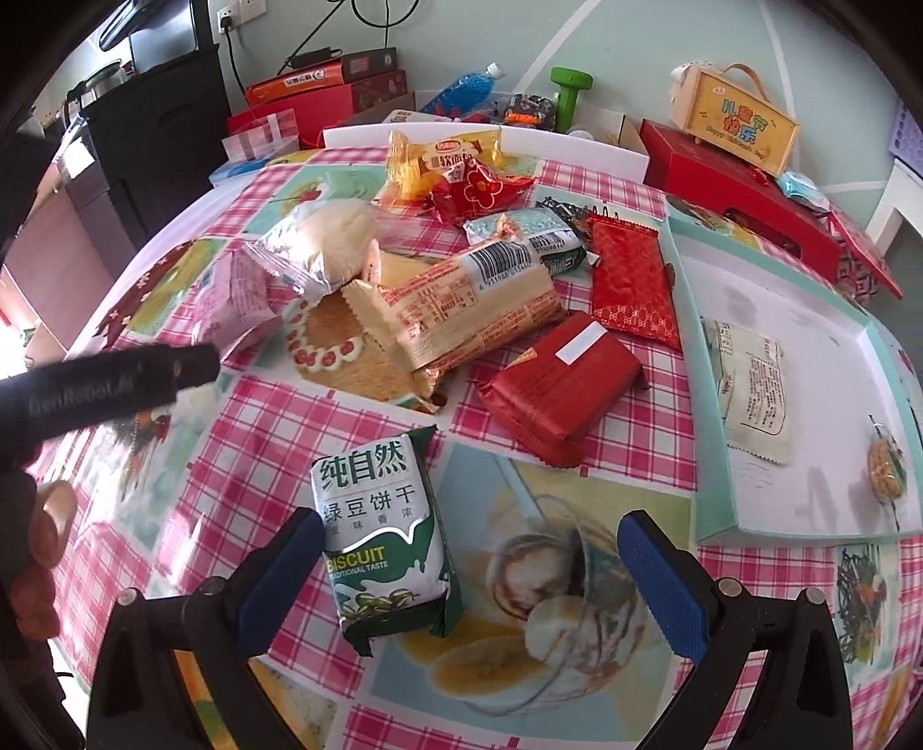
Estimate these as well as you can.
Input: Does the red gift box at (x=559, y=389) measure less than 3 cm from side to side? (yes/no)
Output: No
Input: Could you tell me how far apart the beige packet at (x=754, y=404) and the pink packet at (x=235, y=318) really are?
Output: Approximately 27.9 cm
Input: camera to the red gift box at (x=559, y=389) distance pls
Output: Approximately 14.1 cm
